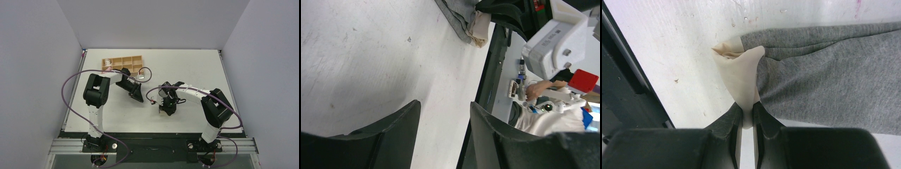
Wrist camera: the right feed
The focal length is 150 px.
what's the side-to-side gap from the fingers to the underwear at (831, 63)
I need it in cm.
6.3 centimeters to the right.
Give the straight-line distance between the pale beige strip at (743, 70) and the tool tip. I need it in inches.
2.2 inches.
